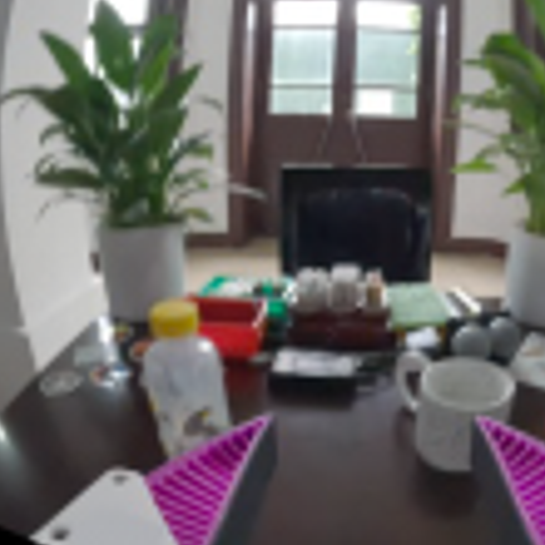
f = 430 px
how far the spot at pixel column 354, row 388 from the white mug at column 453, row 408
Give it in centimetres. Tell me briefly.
Somewhere around 19.1 cm.
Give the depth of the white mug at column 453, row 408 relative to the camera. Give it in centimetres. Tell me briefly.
About 33.3 cm.
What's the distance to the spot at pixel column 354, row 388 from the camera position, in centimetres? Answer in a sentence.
It's about 51.5 cm away.
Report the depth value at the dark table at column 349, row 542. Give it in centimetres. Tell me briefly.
Roughly 29.8 cm.
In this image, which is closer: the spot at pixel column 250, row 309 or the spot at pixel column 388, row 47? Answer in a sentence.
Pretty sure it's the spot at pixel column 250, row 309.
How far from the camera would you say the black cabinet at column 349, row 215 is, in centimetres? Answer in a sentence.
Its depth is about 107.4 cm.
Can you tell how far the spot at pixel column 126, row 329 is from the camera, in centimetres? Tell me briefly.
Around 69.7 cm.
